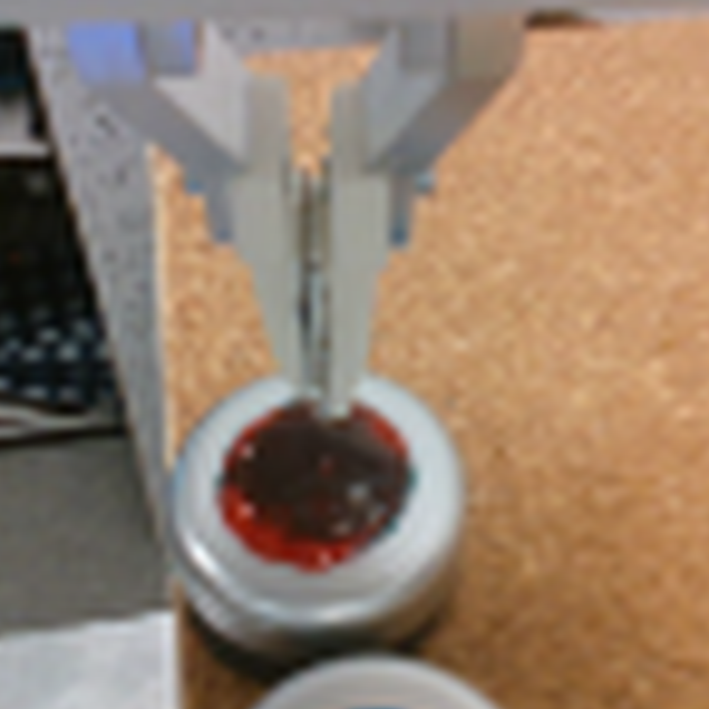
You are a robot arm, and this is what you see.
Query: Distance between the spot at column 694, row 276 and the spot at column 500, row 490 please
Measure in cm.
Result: About 9.9 centimeters.
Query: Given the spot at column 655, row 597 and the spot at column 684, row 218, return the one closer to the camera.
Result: The spot at column 655, row 597.
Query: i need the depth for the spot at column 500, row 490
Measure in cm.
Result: About 26.9 centimeters.
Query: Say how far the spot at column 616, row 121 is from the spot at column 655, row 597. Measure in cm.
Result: About 17.8 centimeters.
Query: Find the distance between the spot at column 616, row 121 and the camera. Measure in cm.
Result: About 35.8 centimeters.
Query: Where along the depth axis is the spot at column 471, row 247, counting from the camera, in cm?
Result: About 32.2 centimeters.
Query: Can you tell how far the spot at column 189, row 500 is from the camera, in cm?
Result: About 22.6 centimeters.
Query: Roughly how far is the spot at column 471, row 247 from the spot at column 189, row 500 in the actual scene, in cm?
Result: About 13.7 centimeters.
